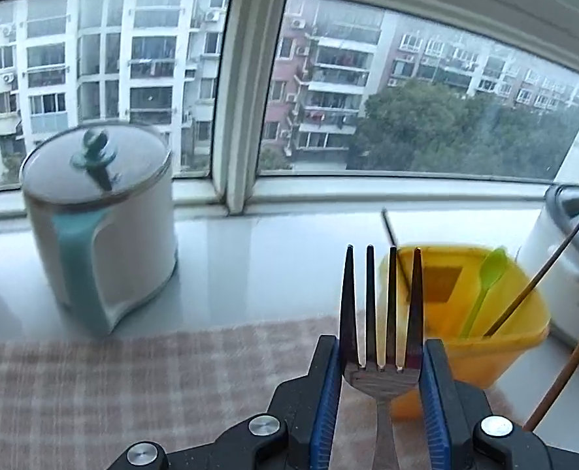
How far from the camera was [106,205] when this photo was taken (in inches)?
12.96

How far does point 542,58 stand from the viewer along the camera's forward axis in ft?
1.874

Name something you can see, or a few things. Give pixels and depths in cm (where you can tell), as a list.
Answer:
- yellow bin (476,341): 25.6 cm
- metal fork (383,380): 11.0 cm
- checked cloth (49,423)

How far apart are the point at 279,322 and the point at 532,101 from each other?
2.080ft

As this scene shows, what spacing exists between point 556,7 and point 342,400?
0.633 metres

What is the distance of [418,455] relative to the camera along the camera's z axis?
320 mm

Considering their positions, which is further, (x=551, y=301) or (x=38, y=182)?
(x=551, y=301)

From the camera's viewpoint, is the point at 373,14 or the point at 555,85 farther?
the point at 555,85

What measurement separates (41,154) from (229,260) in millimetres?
267

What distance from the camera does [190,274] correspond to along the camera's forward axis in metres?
0.480

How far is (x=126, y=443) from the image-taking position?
0.302 meters

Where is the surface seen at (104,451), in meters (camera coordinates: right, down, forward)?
(-0.174, 0.183, 0.292)

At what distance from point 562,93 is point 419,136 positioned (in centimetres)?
34.6

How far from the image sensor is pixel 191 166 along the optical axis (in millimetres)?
593

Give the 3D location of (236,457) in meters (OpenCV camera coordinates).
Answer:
(-0.012, 0.043, 0.070)

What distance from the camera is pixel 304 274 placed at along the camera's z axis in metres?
0.505

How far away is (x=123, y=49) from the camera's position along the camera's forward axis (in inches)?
17.99

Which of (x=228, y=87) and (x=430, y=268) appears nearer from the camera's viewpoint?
(x=430, y=268)
